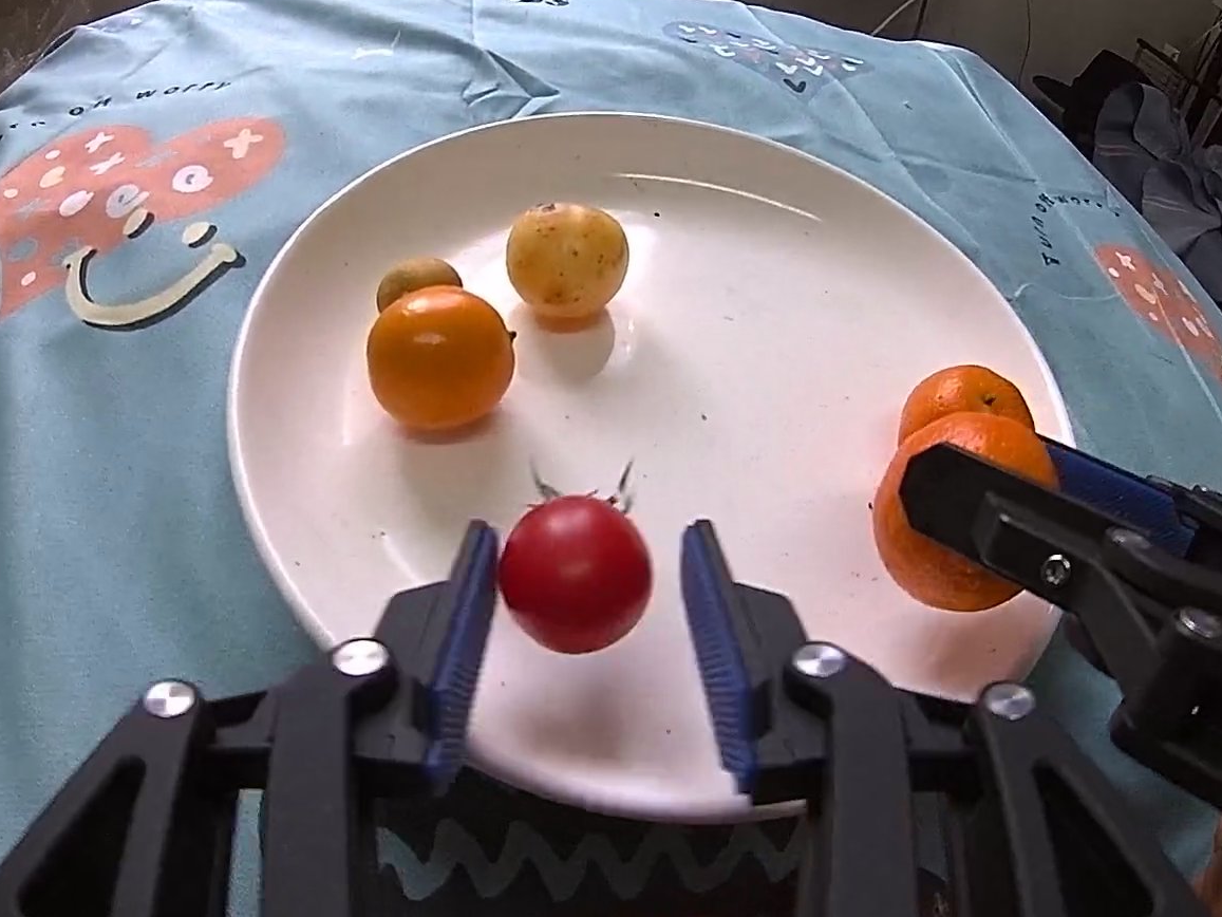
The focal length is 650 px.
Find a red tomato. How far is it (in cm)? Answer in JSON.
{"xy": [577, 574], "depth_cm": 11.0}
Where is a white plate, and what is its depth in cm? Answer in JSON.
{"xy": [799, 294], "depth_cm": 23.4}
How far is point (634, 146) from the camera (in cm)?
25.9
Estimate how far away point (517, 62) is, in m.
0.332
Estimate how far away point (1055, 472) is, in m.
0.123
